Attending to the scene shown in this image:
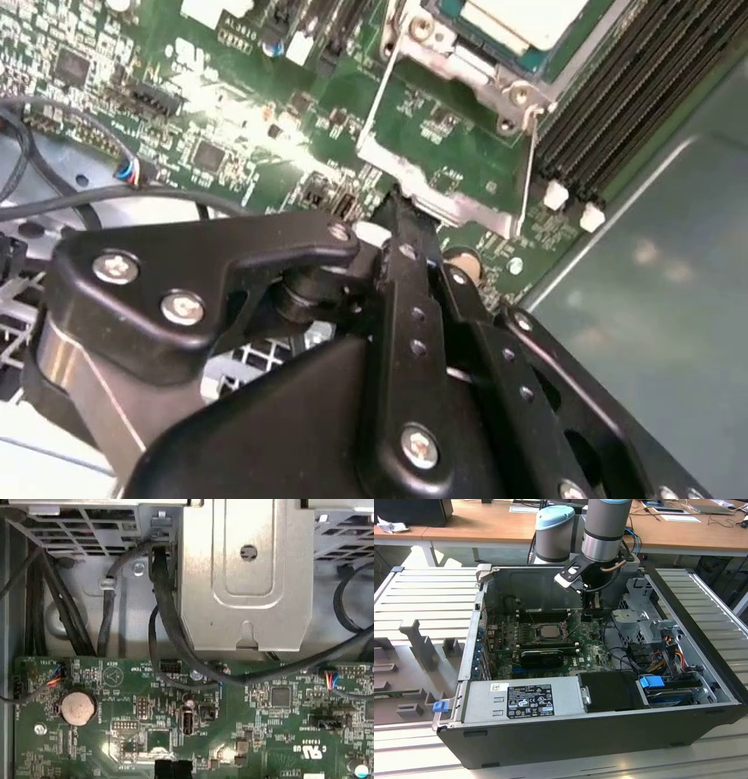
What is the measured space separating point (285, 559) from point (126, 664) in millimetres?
114

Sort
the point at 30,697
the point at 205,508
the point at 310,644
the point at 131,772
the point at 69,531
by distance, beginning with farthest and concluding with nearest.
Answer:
the point at 310,644
the point at 131,772
the point at 30,697
the point at 69,531
the point at 205,508

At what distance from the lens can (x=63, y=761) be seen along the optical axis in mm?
201

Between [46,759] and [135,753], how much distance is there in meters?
0.054

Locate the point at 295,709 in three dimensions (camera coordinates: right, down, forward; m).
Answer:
(0.066, 0.043, 0.214)

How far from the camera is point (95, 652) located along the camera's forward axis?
0.217 m

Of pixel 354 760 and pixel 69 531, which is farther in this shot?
pixel 354 760

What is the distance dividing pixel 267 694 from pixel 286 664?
0.022 m

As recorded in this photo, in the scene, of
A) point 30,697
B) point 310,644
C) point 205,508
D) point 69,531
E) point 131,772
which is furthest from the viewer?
point 310,644

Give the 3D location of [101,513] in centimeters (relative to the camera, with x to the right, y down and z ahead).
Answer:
(-3.5, -5.1, 13.6)

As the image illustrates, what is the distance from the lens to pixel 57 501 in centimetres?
12.2

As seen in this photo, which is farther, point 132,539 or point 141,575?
point 141,575

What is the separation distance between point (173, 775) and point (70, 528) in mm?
117

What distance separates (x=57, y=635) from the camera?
21.5 centimetres

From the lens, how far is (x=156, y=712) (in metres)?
0.206

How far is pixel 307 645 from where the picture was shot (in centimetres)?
22.9

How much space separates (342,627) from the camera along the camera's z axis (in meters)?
0.230

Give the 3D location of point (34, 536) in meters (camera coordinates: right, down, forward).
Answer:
(-0.075, -0.051, 0.162)

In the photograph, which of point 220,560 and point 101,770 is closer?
point 220,560

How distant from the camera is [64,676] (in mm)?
187

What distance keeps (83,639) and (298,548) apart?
0.139m

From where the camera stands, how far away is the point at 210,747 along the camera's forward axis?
210 millimetres

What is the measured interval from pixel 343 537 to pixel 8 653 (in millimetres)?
189
